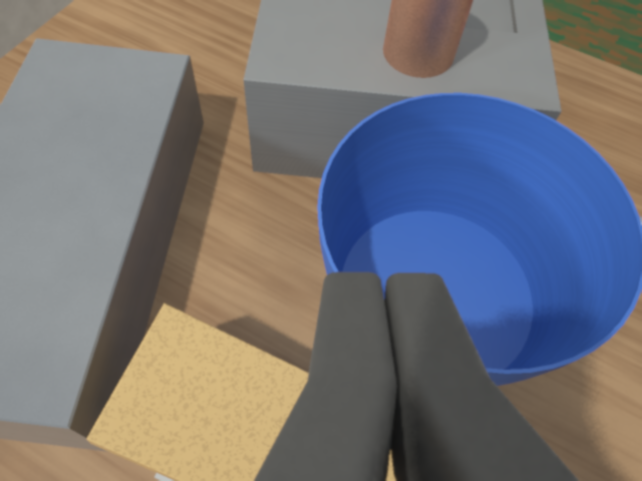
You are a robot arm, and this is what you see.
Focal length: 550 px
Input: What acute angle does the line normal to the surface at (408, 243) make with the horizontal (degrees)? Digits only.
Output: 90
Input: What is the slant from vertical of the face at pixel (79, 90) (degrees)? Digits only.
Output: 90
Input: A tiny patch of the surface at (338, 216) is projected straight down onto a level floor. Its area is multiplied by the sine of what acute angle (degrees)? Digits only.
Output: 11
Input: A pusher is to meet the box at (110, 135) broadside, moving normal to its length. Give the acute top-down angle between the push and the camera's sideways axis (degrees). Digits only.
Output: 1
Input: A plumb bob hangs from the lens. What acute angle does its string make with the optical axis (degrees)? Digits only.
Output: 30
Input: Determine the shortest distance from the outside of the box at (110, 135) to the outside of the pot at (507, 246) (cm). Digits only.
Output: 8.0
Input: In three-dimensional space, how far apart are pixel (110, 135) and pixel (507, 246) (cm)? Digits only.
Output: 21.3
